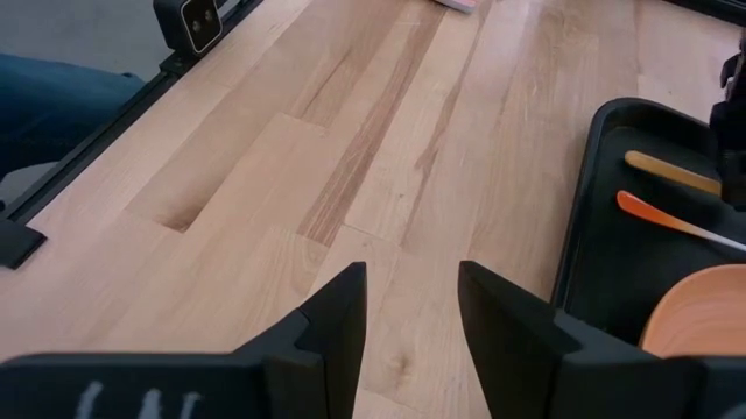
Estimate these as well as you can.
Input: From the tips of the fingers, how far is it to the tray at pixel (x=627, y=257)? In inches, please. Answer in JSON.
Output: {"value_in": 10.3}
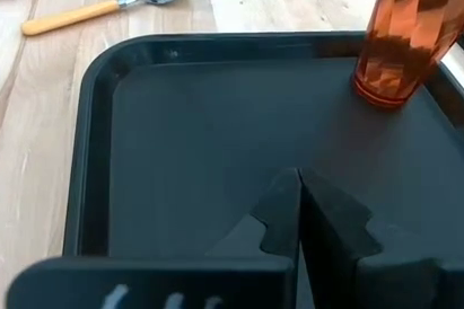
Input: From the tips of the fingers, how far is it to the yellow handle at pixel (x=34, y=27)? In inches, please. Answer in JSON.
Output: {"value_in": 13.6}
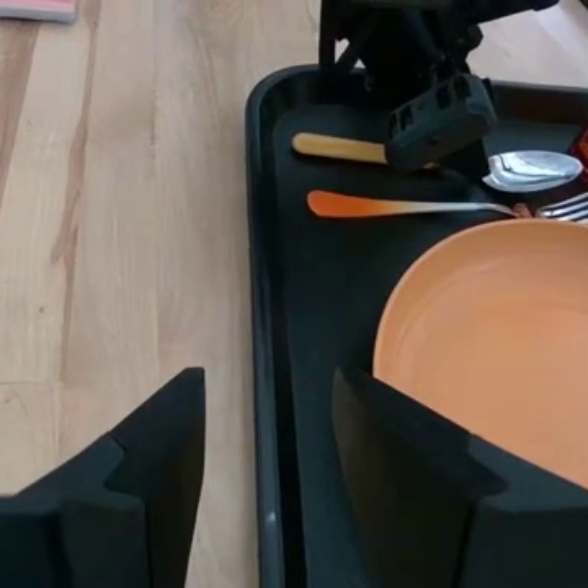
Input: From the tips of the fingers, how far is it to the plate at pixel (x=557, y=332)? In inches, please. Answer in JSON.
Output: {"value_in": 10.1}
